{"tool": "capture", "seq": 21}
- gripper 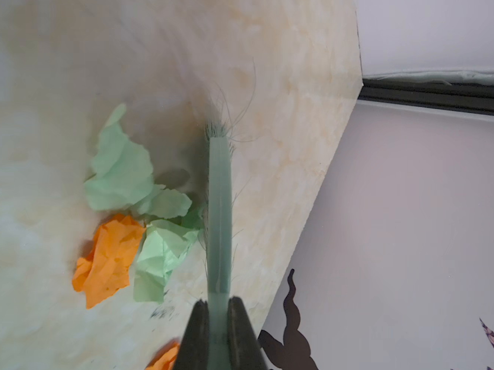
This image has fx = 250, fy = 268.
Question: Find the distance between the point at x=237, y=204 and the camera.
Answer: About 10.0 in

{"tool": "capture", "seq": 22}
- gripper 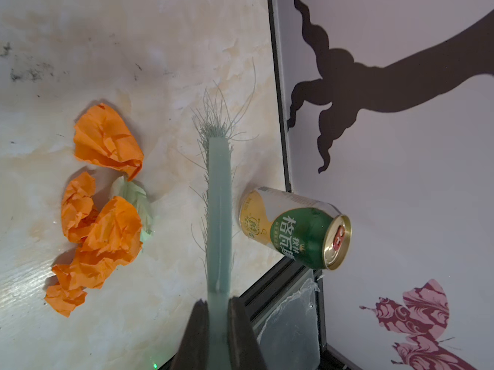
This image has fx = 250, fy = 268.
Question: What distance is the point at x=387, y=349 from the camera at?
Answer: About 18.2 in

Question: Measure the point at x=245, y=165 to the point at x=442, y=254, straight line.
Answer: About 10.5 in

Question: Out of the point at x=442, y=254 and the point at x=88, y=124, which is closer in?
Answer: The point at x=88, y=124

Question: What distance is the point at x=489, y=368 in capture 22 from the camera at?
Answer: About 14.3 in

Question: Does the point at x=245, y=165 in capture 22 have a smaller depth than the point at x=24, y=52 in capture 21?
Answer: No

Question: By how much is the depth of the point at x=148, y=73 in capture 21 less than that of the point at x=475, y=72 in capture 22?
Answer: 5.0 in

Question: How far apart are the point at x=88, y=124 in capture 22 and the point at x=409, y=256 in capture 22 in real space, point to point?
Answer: About 16.4 in

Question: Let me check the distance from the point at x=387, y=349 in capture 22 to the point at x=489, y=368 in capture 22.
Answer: About 5.0 in

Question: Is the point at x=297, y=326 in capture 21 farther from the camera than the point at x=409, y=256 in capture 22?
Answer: Yes

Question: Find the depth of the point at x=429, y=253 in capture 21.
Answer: About 17.1 in

